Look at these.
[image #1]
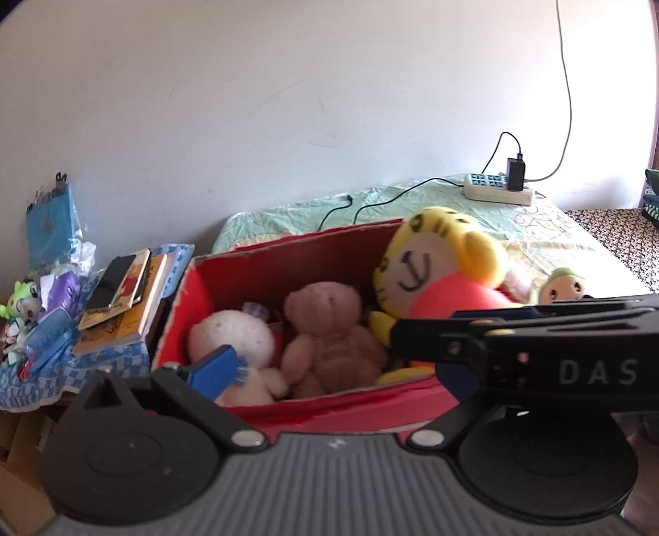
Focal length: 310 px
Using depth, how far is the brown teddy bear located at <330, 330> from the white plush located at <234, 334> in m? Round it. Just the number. 0.08
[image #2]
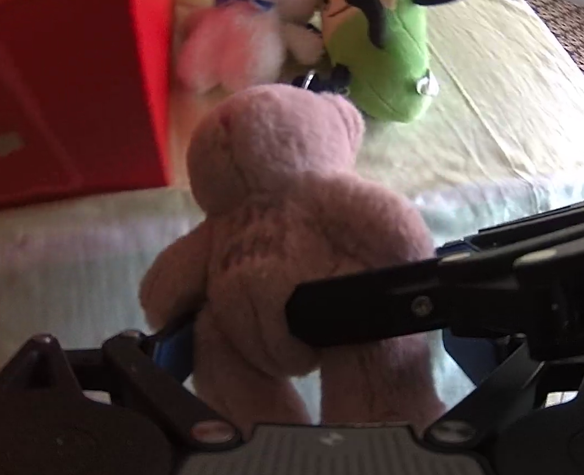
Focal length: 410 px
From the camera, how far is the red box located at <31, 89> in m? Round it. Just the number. 0.13
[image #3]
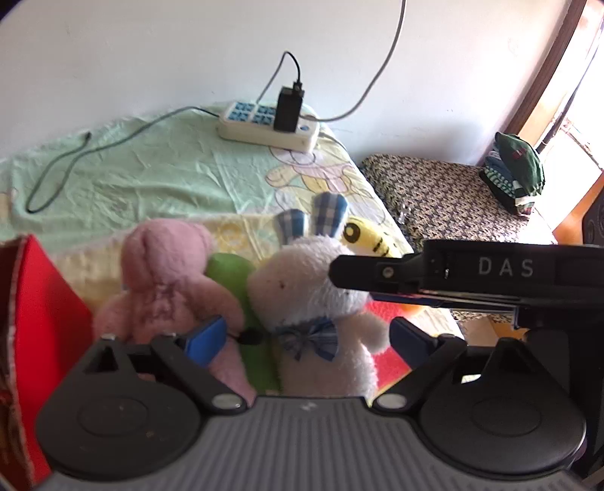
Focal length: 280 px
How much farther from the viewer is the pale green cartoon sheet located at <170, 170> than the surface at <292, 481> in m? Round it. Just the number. 0.32
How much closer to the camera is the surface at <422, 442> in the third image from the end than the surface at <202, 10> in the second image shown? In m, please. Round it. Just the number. 0.19
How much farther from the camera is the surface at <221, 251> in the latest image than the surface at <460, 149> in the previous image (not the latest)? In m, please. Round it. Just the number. 0.05
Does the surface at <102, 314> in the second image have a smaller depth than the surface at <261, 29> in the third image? Yes
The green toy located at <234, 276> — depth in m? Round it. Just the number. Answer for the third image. 0.19
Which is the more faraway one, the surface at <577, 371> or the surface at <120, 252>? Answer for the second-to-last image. surface at <120, 252>
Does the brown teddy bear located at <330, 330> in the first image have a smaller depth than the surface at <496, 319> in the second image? No
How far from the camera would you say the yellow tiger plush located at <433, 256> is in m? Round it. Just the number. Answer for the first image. 0.24
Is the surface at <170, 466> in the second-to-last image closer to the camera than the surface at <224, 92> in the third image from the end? Yes
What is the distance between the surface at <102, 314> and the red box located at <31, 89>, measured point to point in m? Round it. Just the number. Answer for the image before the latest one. 0.11
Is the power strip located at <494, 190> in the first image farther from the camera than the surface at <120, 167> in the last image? Yes
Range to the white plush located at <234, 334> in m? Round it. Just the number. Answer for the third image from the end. 0.24
